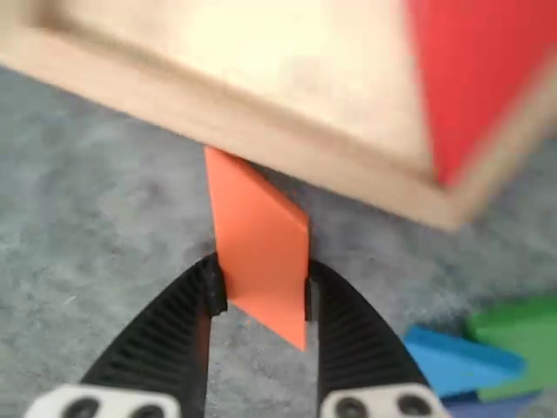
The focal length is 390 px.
Query: How much distance separates the camera from the spot at pixel (224, 153)? Roughly is fine.
Result: 10 cm
Query: Distance of the spot at pixel (70, 108) from the lens? Roughly is fine.
Result: 10 cm
Query: In terms of distance to the camera, which is greater: the spot at pixel (195, 352) or the spot at pixel (312, 206)?
Result: the spot at pixel (312, 206)
Query: what's the real distance the spot at pixel (436, 168) to the spot at pixel (426, 273)
Roughly is fine.
Result: 4 cm
Query: How far does the camera sit from the spot at pixel (533, 259)? Roughly is fine.
Result: 12 cm
